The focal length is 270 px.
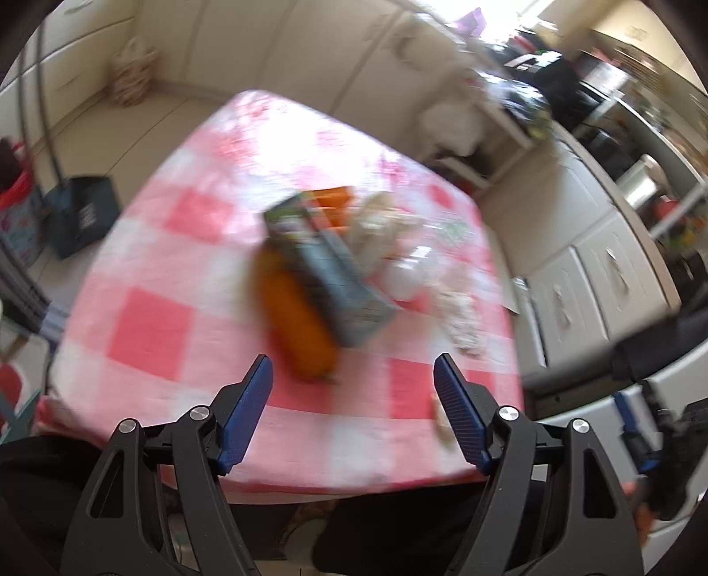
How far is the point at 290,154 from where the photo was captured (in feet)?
1.022

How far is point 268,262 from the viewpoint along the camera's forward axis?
0.200 metres

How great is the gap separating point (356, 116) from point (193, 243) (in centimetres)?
108.0

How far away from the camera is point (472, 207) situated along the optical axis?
0.511m

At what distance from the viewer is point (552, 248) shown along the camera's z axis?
0.732 metres

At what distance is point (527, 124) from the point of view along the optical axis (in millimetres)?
709

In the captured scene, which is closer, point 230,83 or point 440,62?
point 440,62

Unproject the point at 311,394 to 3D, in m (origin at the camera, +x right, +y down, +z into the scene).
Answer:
(-0.030, 0.080, 0.190)

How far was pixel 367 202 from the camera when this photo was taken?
0.222m

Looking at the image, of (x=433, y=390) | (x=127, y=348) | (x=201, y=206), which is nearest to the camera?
(x=127, y=348)

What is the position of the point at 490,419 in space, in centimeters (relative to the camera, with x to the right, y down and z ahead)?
(4.4, 4.2, 7.2)

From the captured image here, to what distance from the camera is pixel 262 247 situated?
0.754ft

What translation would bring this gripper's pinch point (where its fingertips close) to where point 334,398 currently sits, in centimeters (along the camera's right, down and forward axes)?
(-1.3, 5.1, 6.6)

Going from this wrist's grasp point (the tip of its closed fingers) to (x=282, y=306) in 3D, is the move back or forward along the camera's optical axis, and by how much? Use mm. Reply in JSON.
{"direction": "forward", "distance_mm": 60}

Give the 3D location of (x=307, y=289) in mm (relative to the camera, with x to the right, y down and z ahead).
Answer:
(-31, 2, 192)

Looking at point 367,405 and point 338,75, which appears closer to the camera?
point 367,405

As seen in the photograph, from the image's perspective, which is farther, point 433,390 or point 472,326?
point 472,326

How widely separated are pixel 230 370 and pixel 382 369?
12.8 centimetres

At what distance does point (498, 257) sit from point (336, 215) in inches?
31.73

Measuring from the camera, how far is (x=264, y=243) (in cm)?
21.1

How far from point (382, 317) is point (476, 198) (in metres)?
1.160

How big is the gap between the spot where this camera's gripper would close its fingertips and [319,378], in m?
0.081

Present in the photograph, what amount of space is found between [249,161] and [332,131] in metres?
0.185

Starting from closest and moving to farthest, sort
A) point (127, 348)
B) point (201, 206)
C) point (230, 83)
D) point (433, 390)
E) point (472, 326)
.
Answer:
1. point (127, 348)
2. point (201, 206)
3. point (433, 390)
4. point (472, 326)
5. point (230, 83)

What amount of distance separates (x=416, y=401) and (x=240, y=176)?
0.935ft

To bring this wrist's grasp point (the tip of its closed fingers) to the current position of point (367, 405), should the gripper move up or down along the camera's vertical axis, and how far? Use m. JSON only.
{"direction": "down", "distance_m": 0.061}

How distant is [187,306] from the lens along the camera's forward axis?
17.1cm
